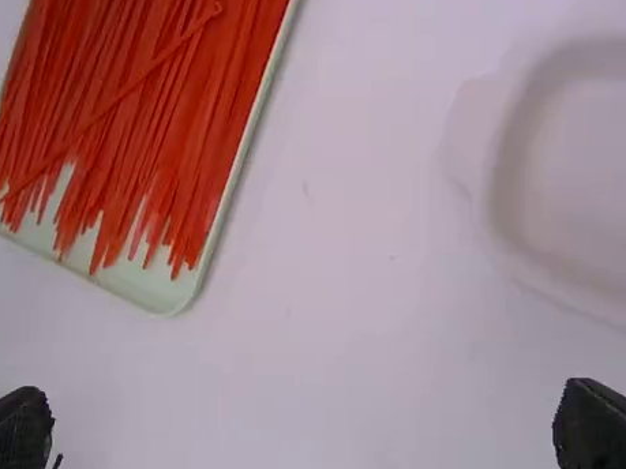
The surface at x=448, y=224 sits 325mm from the camera.
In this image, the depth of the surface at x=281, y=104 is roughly 373mm.
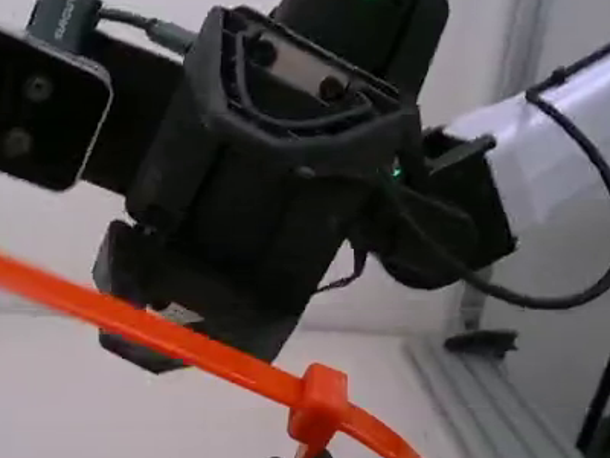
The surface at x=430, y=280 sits 291mm from the camera.
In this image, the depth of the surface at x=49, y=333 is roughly 856mm.
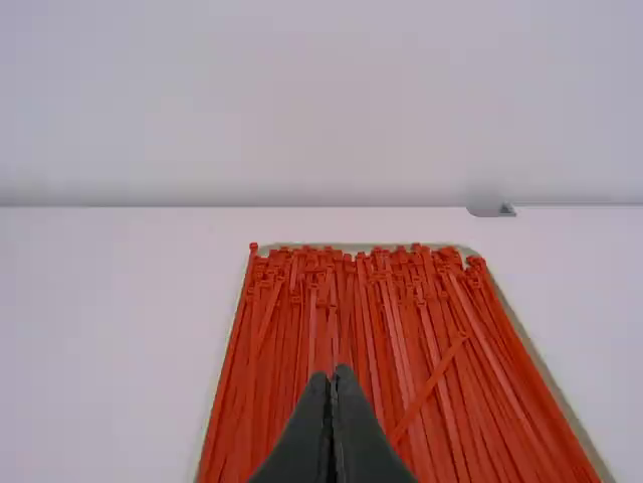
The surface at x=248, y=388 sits 294mm from the camera.
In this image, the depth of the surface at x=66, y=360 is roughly 324mm.
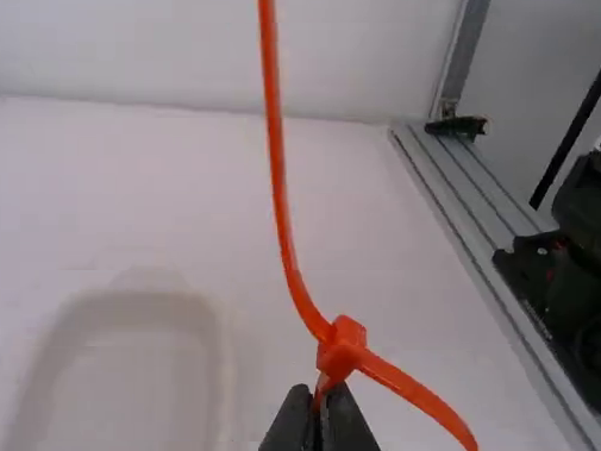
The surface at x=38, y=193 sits 576mm from the camera.
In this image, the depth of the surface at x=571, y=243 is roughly 398mm.
